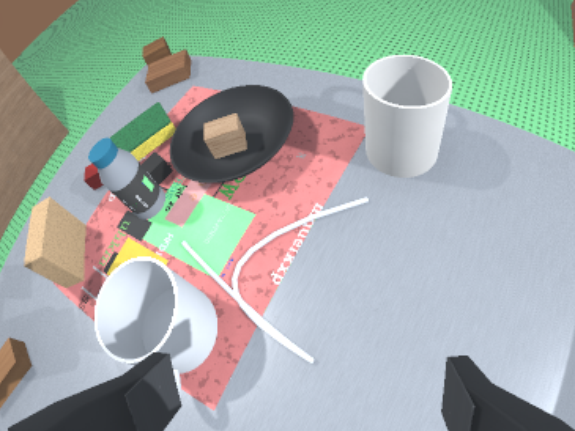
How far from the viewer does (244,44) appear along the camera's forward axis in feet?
6.074

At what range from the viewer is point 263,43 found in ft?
5.967

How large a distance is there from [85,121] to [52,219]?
1867mm

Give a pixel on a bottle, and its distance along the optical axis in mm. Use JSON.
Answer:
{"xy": [126, 180], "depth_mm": 355}

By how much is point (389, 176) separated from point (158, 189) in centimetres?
26.3

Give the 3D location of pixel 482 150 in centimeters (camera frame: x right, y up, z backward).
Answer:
(21.7, 8.1, -36.1)

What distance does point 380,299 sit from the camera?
12.01 inches

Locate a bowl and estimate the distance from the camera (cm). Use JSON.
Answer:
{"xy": [259, 129], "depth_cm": 43.6}

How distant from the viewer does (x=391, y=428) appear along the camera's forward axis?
24.7 centimetres

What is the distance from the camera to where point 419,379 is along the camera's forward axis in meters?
0.262

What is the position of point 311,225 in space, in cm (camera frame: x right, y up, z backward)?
(2.4, -1.0, -35.8)

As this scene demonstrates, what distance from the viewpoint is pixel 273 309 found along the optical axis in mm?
324

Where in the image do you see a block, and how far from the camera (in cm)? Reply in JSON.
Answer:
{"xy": [226, 136], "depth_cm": 39.9}

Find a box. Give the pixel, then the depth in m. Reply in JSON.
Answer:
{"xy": [55, 244], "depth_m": 0.363}

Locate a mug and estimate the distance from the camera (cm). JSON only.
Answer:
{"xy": [148, 313], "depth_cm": 34.7}

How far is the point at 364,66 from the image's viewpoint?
155.1 cm

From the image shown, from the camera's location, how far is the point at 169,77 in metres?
0.530

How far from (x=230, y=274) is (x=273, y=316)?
0.063 m
